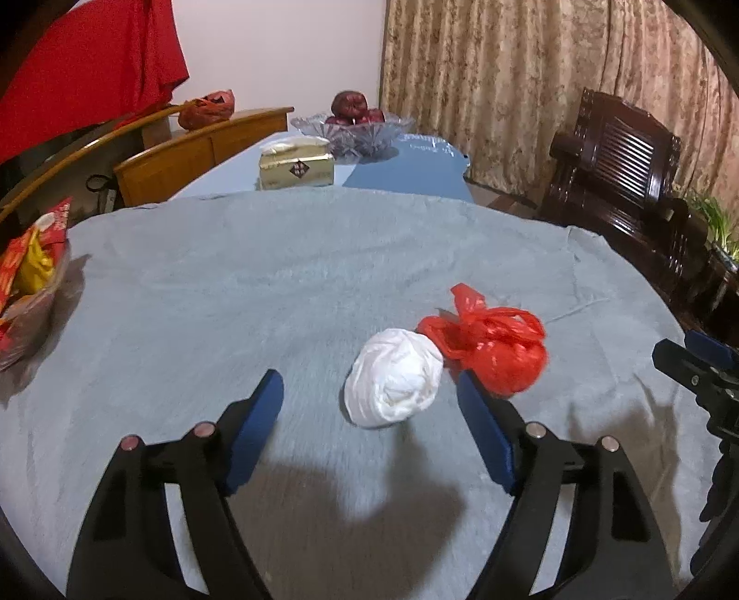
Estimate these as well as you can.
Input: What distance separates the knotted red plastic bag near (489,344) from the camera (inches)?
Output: 6.4 in
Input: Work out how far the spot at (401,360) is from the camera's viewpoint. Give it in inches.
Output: 5.8 in
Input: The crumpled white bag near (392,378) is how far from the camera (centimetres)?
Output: 14.2 cm
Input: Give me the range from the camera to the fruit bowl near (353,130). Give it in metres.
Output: 0.465 m
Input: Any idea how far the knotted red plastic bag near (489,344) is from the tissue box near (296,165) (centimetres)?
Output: 37.4 cm
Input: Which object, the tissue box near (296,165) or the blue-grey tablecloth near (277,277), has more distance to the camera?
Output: The tissue box
